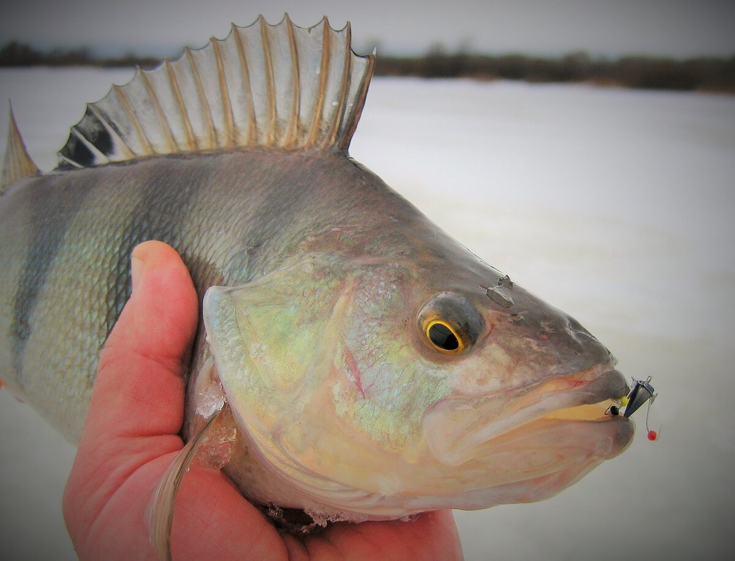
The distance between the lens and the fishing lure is one hundred forty-six millimetres.
